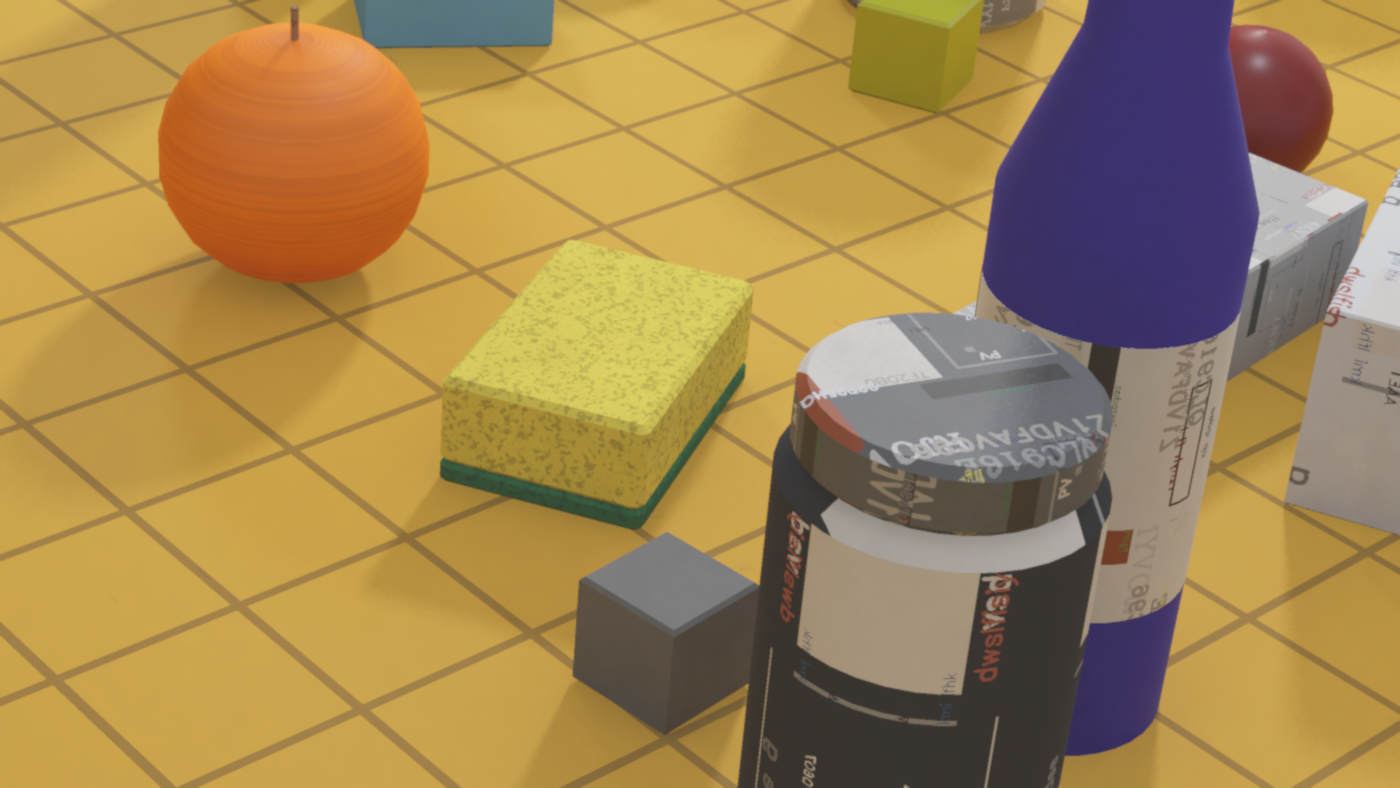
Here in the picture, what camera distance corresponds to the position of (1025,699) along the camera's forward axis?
1.713 ft

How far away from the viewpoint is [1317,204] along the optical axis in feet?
2.80

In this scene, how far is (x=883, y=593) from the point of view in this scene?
50.6 centimetres

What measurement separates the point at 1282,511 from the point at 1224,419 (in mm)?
49

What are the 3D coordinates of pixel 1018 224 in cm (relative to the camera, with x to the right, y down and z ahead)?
(7.1, -3.8, 61.0)

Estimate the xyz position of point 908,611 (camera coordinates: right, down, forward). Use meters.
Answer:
(0.038, 0.040, 0.506)

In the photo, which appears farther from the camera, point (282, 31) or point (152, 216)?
point (152, 216)

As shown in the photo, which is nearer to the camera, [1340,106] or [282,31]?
[282,31]

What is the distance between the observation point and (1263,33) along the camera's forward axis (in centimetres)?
92.0

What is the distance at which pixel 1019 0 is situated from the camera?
1039 mm

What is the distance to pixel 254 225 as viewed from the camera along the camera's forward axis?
799 millimetres

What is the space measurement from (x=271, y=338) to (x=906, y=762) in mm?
341

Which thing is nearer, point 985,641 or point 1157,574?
point 985,641

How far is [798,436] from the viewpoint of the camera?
515 millimetres

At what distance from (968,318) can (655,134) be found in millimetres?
419

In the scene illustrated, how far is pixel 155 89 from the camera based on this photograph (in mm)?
947

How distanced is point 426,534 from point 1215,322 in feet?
0.74

